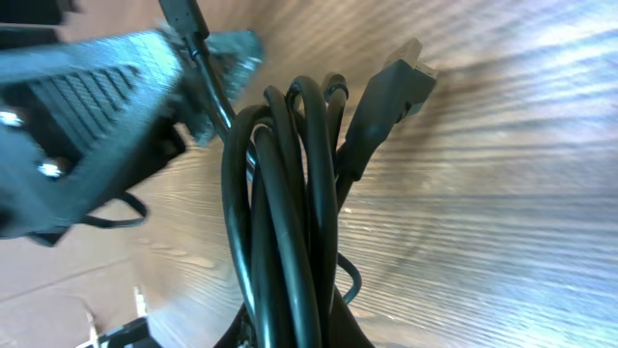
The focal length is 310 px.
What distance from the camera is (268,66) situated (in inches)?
10.35

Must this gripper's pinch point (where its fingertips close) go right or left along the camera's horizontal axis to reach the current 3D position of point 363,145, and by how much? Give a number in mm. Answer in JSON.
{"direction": "right", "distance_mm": 21}

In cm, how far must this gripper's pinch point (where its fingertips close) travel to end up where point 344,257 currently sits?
15.0

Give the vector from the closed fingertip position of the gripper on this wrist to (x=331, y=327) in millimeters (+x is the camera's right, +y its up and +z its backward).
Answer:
(5, 4, 33)

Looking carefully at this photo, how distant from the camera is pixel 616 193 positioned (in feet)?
0.410

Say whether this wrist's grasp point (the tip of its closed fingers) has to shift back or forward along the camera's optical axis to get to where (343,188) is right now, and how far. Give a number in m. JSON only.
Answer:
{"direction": "forward", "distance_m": 0.018}

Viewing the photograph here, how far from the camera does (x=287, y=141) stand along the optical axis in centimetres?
8.1

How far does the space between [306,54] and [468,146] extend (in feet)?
0.428

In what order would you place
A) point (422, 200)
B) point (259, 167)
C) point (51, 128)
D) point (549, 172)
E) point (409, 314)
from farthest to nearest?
point (409, 314)
point (422, 200)
point (549, 172)
point (51, 128)
point (259, 167)

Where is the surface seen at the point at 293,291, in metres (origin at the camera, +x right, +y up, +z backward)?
(-0.003, -0.023, -0.061)

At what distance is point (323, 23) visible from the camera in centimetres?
21.3

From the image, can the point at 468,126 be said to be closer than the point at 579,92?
No

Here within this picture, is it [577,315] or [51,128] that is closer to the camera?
[51,128]

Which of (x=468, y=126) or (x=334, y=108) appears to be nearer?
(x=334, y=108)

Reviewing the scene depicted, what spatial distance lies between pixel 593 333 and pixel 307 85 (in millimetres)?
167

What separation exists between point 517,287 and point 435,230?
0.047 meters

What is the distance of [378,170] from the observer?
20.5 centimetres

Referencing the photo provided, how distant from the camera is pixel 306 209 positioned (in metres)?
0.075

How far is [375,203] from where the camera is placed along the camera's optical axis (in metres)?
0.211

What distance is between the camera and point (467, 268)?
17.3 centimetres

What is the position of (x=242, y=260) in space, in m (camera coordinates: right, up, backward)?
(-0.014, -0.020, -0.070)

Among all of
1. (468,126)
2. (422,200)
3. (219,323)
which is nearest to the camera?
(468,126)

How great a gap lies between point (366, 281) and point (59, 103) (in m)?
0.206

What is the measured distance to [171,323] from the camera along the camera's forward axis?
0.622 meters

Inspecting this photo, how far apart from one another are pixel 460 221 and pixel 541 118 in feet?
0.212

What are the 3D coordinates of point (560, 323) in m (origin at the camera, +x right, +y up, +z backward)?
(0.120, -0.071, -0.147)

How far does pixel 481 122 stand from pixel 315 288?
0.131 metres
